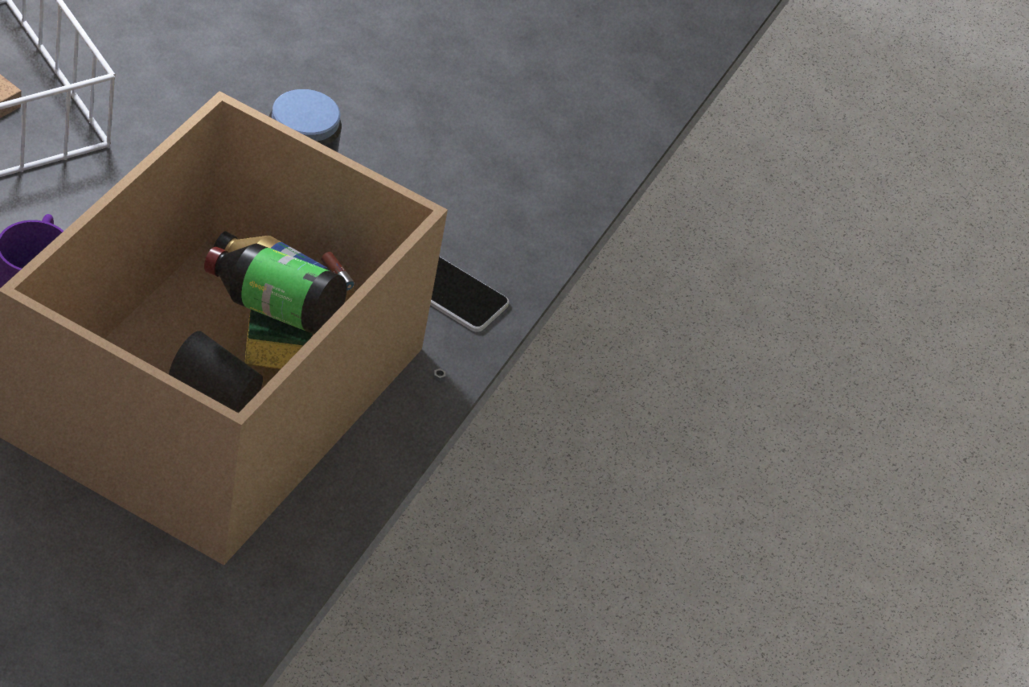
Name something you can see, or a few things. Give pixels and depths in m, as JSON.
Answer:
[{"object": "bottle", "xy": [278, 285], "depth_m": 3.101}]

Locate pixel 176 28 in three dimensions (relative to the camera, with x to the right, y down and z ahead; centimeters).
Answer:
(-42.3, -39.4, 363.5)

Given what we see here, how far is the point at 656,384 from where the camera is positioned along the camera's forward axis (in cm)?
422.3

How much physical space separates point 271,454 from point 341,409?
0.158 m

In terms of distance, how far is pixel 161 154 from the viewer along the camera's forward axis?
3149 millimetres

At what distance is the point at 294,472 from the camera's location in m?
3.114

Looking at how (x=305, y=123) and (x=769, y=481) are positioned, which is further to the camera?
(x=769, y=481)

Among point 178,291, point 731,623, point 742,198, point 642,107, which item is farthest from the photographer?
point 742,198

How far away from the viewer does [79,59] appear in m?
3.567

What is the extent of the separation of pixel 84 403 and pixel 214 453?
16.3 centimetres

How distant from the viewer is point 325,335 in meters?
2.997

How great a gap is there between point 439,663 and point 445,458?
1.181 feet

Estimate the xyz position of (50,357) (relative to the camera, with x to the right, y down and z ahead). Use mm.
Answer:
(-478, 14, 2994)

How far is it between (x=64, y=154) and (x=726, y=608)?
1.130 metres

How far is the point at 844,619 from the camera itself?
3.967m

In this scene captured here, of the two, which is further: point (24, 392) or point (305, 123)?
point (305, 123)

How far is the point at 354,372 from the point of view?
10.283 feet

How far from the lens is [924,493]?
415.3 cm
